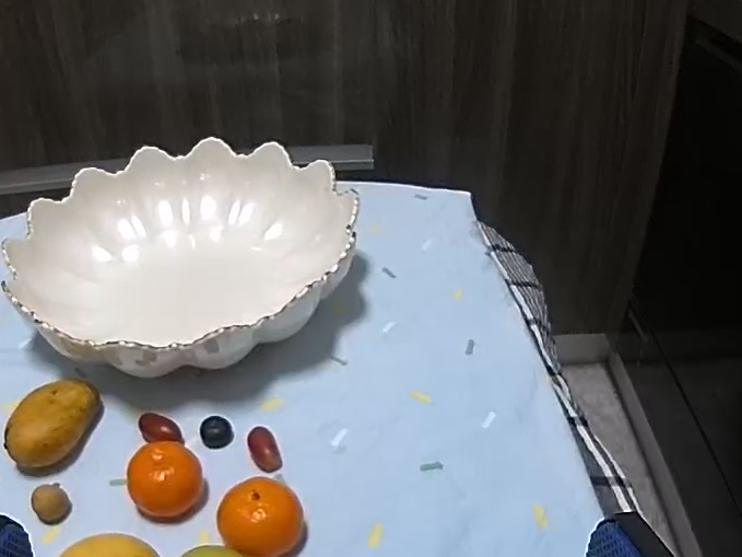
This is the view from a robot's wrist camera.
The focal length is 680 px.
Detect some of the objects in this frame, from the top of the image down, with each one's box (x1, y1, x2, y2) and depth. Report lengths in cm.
1. white scalloped bowl: [3, 138, 358, 376]; 59.3 cm
2. orange tangerine: [127, 441, 205, 521]; 37.2 cm
3. small brown longan: [30, 484, 72, 525]; 37.7 cm

